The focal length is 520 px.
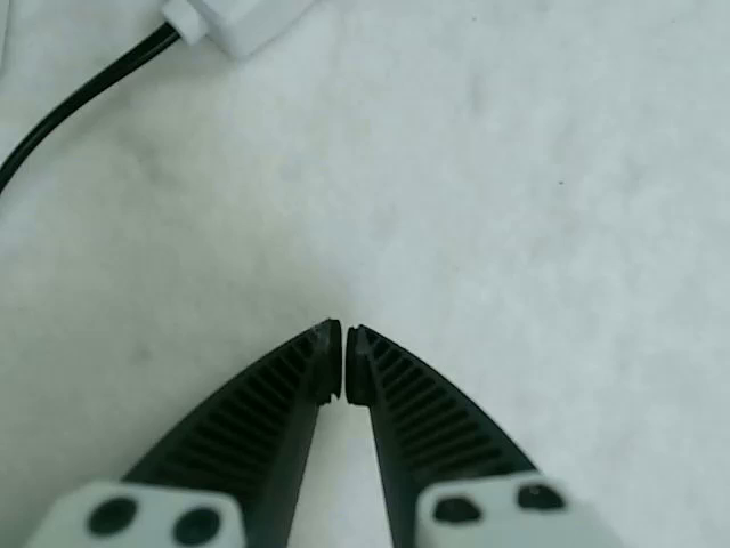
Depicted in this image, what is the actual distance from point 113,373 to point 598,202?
0.140m

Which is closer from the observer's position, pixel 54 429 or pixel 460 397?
pixel 460 397

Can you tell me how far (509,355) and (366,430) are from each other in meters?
0.043

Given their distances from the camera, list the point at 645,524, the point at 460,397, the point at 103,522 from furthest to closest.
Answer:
the point at 645,524, the point at 460,397, the point at 103,522

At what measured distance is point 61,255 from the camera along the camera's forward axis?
145 millimetres

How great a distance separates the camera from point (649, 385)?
0.136 metres

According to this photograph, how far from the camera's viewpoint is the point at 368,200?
0.145 metres

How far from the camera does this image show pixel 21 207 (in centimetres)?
14.8

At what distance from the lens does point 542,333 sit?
0.139 metres

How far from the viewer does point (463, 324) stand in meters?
0.140

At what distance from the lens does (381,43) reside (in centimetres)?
15.2

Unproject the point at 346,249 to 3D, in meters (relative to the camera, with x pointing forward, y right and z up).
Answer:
(0.144, -0.003, 0.005)

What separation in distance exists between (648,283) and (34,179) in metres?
0.173

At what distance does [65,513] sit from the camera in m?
0.071

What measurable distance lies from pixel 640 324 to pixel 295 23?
129 mm

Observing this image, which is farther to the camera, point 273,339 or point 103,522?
point 273,339

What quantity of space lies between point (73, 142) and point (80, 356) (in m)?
0.062

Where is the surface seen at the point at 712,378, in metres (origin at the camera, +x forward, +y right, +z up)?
(0.136, 0.092, -0.029)

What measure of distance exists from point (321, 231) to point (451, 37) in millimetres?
69

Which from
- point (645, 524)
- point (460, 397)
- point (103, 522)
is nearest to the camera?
point (103, 522)

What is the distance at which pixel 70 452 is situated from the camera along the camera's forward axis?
13.8 centimetres

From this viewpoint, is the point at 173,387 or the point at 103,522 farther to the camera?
the point at 173,387

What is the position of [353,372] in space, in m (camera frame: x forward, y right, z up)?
(0.119, -0.001, -0.024)
